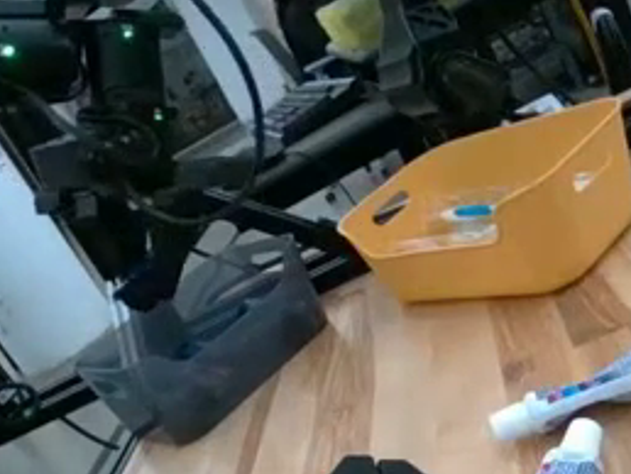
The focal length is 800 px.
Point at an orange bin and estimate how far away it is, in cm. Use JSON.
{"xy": [500, 216], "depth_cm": 49.9}
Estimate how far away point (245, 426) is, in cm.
61.2
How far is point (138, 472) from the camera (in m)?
0.652
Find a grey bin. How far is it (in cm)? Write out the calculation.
Pixel: (179, 365)
Endpoints: (115, 414), (304, 272)
Span in the image = √((304 - 115)² + (414 - 272)²) = 236 px
True span ≈ 20.2 cm
Distance from the camera = focal length × true span / span in the image = 800 × 20.2 / 236 = 68.5 cm
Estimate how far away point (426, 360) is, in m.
0.549
